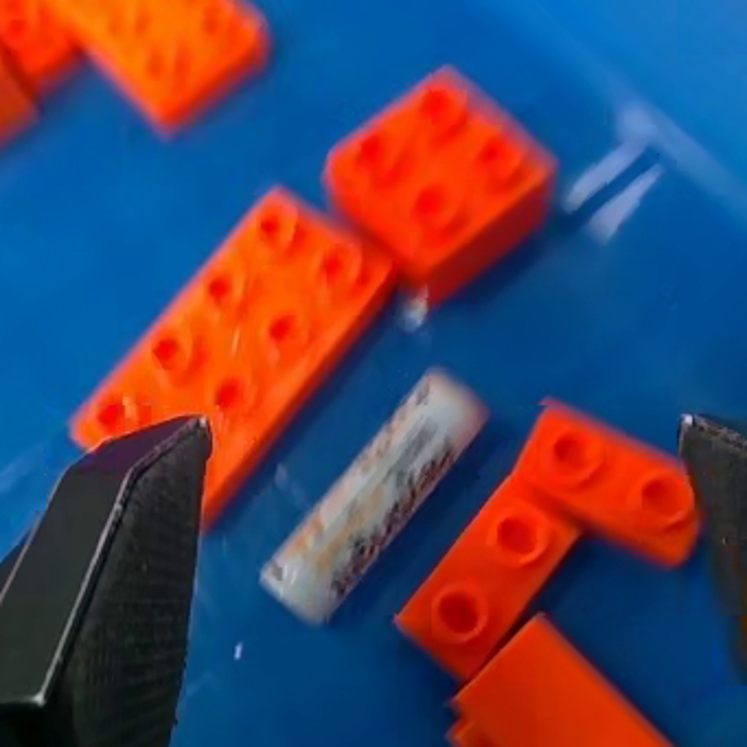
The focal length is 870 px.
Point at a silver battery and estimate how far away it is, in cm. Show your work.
Pixel: (377, 496)
Edges: (284, 607), (461, 387)
Span in pixels = √((461 - 284)² + (607 - 387)²) = 282 px
Physical span ≈ 5.0 cm
Depth = focal length · physical span / span in pixels = 870 · 5.0 / 282 = 15.4 cm
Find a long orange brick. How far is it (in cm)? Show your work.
Pixel: (237, 347)
Edges: (173, 301), (301, 404)
Span in pixels = √((301 - 173)² + (404 - 301)²) = 164 px
Physical span ≈ 3.2 cm
Depth = focal length · physical span / span in pixels = 870 · 3.2 / 164 = 17.0 cm
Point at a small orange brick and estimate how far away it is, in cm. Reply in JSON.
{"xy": [542, 518], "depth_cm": 14.3}
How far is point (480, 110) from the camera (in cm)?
16.9
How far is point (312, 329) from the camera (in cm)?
16.3
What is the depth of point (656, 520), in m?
0.14
